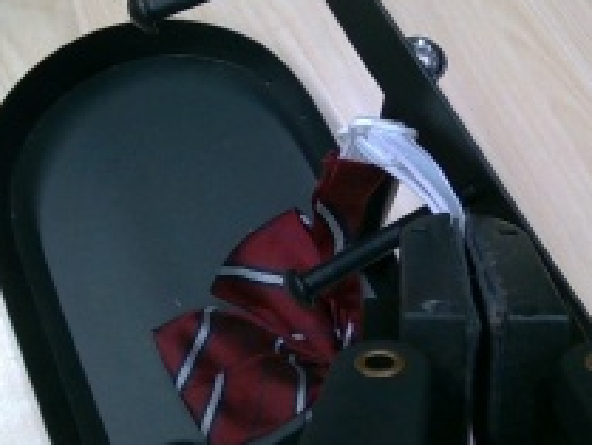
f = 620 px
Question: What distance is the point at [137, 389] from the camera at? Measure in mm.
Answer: 285 mm

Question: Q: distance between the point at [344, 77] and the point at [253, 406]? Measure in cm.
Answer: 18 cm

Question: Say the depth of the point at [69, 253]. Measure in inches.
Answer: 12 in

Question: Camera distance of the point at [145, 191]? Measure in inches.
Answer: 12 in

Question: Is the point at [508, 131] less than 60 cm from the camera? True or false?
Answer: true

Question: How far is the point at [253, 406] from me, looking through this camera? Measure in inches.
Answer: 11 in

